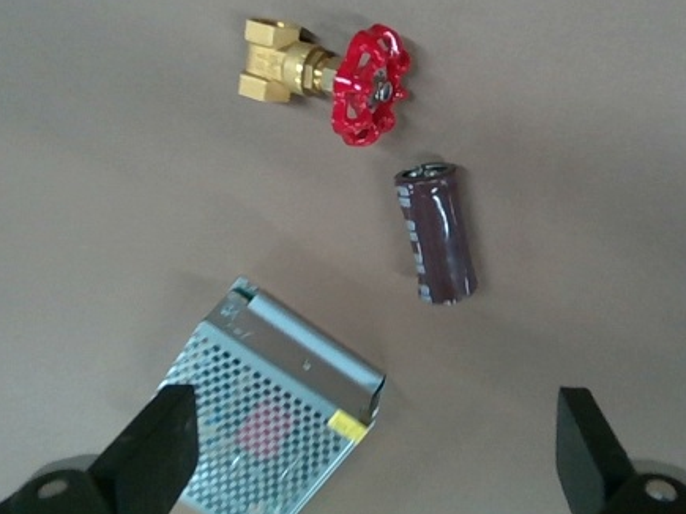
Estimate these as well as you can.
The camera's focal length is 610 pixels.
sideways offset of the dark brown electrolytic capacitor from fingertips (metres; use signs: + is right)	0.019
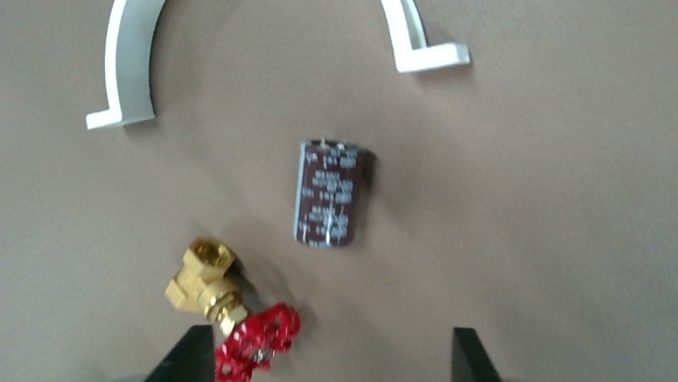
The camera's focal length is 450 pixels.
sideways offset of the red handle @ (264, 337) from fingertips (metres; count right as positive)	-0.035
